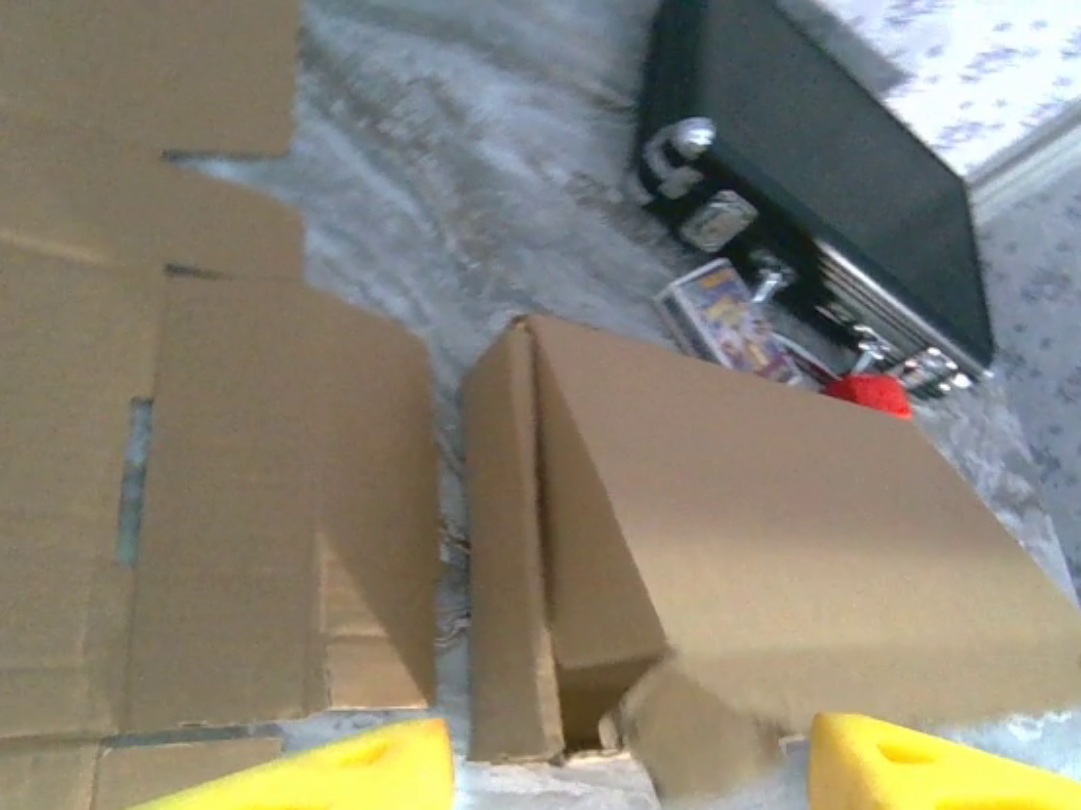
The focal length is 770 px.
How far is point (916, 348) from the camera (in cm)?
52.3
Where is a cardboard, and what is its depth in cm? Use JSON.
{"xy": [720, 557], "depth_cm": 25.6}
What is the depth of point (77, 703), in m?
0.218
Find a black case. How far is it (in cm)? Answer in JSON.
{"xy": [773, 164], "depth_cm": 44.3}
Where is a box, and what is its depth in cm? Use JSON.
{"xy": [270, 596], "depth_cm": 26.0}
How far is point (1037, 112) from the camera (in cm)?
75.0
